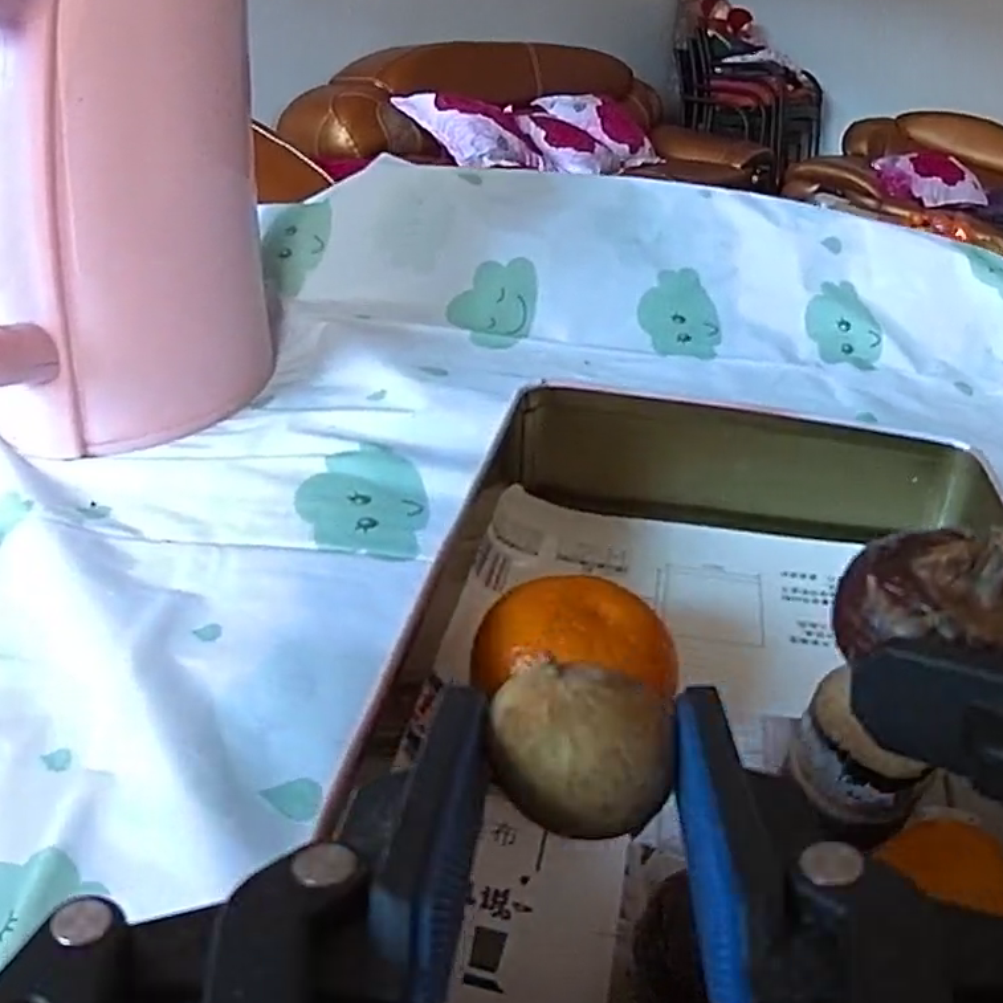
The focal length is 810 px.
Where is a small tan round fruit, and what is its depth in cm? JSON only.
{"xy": [583, 746], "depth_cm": 10.6}
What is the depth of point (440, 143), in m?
2.33
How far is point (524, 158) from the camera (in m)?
2.37
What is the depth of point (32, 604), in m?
0.20
